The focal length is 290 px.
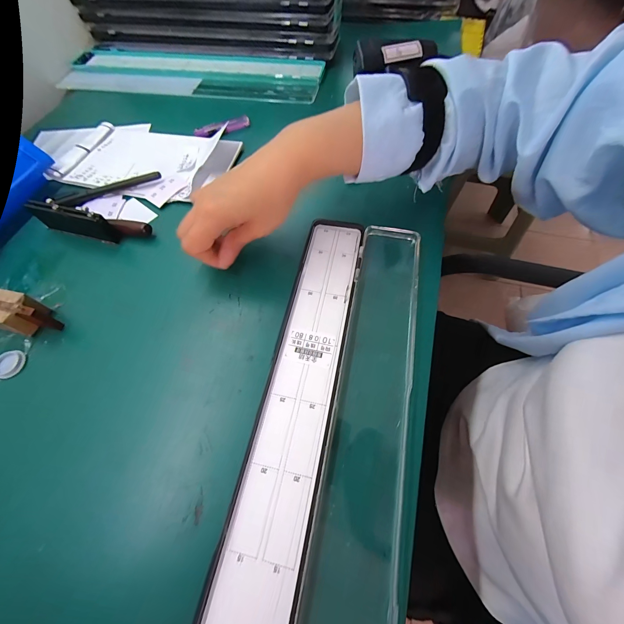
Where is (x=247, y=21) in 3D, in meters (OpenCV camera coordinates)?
(-0.100, -0.446, 0.444)

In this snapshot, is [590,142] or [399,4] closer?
[590,142]

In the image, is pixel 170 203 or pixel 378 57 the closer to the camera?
pixel 378 57

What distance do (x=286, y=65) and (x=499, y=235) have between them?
42.58 inches

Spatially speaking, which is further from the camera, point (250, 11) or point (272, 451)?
point (250, 11)

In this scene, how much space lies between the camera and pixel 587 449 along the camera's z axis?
179mm

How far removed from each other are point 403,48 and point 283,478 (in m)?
0.362

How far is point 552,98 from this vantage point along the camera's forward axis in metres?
0.217

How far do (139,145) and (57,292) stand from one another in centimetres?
23.1

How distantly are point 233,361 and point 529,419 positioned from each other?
24.7 centimetres

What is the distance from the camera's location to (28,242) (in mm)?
319

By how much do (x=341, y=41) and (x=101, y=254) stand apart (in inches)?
21.20

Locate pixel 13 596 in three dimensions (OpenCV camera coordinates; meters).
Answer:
(-0.210, 0.200, 0.203)

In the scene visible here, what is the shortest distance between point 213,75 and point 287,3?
145 millimetres

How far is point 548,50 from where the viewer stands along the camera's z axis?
0.739ft

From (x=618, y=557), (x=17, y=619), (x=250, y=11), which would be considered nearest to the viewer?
(x=618, y=557)

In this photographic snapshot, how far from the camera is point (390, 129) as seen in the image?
0.758 ft

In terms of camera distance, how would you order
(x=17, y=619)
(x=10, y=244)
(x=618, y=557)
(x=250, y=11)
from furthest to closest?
(x=250, y=11), (x=10, y=244), (x=17, y=619), (x=618, y=557)

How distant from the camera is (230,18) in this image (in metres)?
0.446

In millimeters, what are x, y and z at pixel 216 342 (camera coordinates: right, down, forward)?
(-84, 27, 255)

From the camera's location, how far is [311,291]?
0.271 metres

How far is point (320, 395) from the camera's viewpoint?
225 millimetres

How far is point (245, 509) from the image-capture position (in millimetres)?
190
